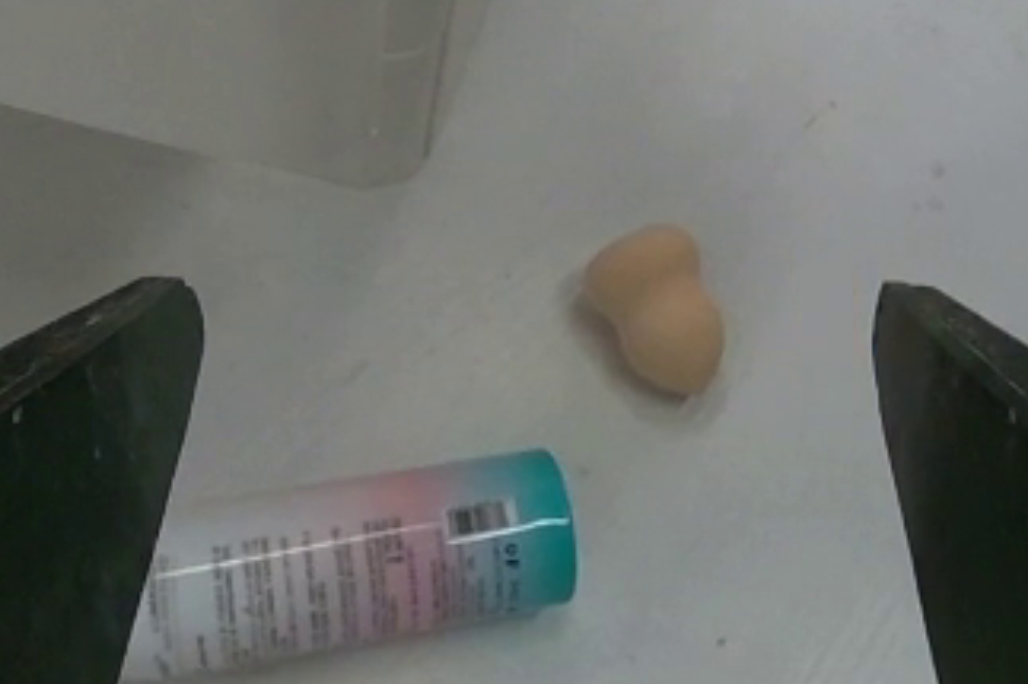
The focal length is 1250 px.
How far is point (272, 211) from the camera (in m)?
0.42
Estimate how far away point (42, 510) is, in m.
0.11
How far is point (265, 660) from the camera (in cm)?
32.9
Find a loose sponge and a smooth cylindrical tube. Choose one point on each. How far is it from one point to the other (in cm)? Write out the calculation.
Loose sponge: pixel (660, 307), depth ≈ 39.8 cm
Smooth cylindrical tube: pixel (361, 564), depth ≈ 32.7 cm
Gap across the image ≈ 10.3 cm
Depth gap = 39.8 - 32.7 = 7.1 cm
Straight-line distance = √(gap across the image² + depth gap²) = √(10.3² + 7.1²) = 12.5 cm
